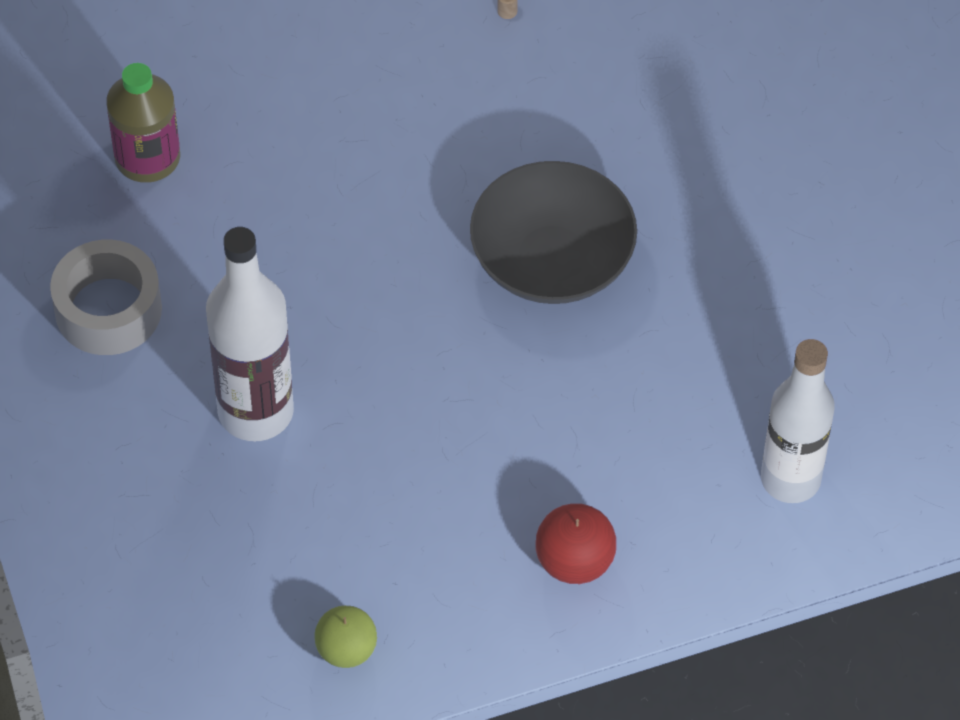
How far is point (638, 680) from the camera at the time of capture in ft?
13.026

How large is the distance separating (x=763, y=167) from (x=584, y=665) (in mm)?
612

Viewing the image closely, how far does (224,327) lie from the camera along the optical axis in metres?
3.233

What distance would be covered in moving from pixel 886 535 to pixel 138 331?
770 millimetres

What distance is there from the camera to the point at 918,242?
3.524 m

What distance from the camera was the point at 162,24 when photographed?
3.666 meters

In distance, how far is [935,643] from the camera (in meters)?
3.998

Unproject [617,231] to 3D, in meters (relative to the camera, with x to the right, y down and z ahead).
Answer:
(0.141, -0.131, 3.503)

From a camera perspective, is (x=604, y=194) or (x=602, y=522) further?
(x=604, y=194)

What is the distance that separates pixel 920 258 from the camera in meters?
3.514

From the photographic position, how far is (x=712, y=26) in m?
3.670

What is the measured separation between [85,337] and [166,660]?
0.360 meters

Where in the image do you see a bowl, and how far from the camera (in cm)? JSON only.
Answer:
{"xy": [553, 231], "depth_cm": 352.4}

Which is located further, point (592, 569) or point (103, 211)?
point (103, 211)

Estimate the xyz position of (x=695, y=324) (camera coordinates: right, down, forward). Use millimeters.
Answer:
(218, -36, 3470)

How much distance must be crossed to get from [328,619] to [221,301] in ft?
1.038

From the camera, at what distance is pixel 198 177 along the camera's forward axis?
356.2cm
